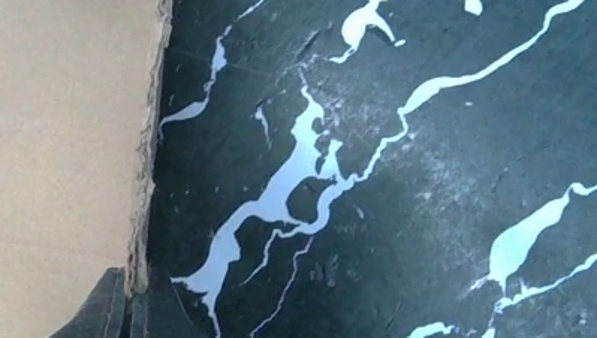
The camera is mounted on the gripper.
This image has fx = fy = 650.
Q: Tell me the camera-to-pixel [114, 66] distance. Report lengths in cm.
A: Its depth is about 18.6 cm.
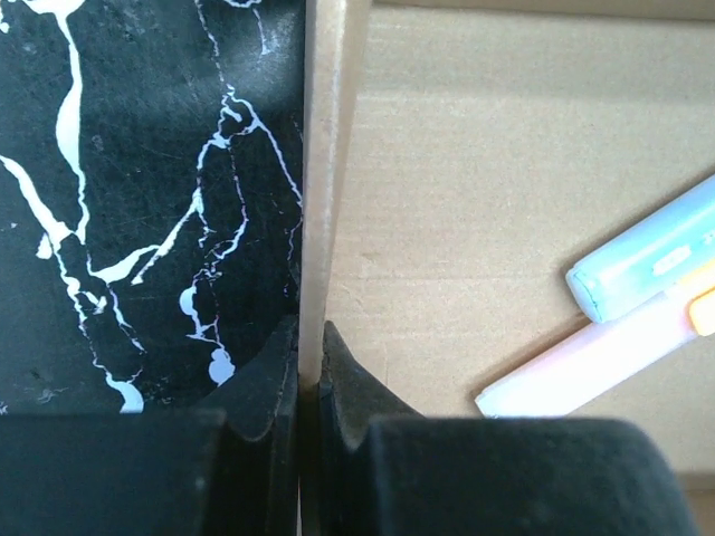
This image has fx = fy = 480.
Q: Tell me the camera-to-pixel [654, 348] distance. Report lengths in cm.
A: Its depth is about 17.3 cm.
